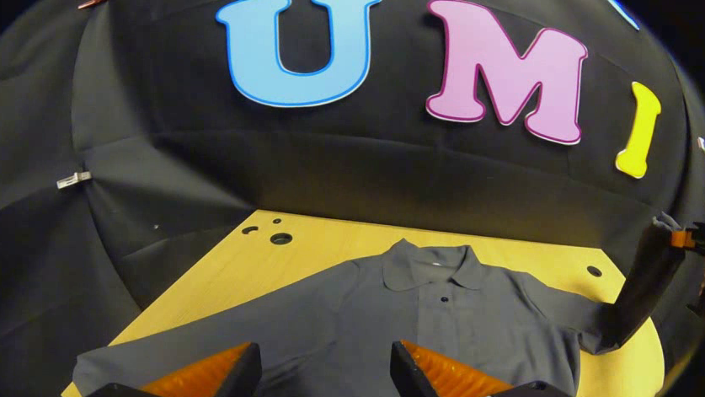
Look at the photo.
In the comparison between the table located at x=325, y=241 and the garment located at x=376, y=329, the closer to the camera is the garment.
Relative to the camera, pixel x=237, y=344 sits at a depth of 30.9cm.
The distance from the camera to pixel x=353, y=376 is 27.7cm.
